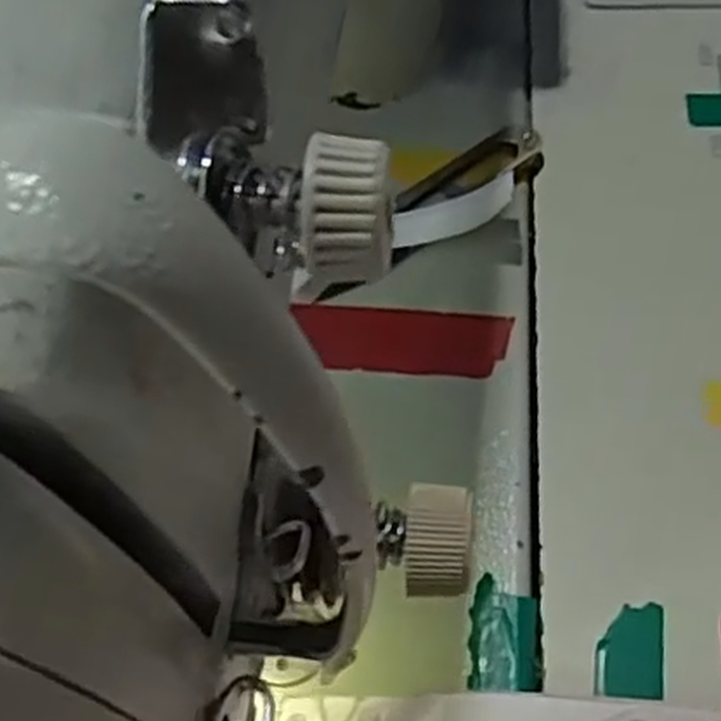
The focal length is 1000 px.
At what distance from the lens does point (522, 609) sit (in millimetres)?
289

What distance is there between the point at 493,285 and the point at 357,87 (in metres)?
0.10

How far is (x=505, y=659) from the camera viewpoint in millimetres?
283

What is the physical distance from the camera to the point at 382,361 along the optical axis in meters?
0.34

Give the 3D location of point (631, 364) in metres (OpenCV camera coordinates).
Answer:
(0.134, 0.002, 0.483)

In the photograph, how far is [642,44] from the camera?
0.41m

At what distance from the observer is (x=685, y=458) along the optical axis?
0.50m

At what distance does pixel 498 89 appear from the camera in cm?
40.2

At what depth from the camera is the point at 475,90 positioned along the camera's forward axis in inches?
15.84

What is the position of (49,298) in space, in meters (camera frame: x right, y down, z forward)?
(-0.029, -0.006, 0.098)

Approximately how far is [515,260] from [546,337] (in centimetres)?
12.9

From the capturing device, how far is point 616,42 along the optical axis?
0.41m

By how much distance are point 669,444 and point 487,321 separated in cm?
19.8

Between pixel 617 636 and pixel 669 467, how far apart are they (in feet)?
0.77

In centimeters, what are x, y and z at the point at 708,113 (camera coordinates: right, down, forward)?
(13.6, -9.6, 38.4)

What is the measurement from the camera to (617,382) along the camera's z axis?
486 millimetres
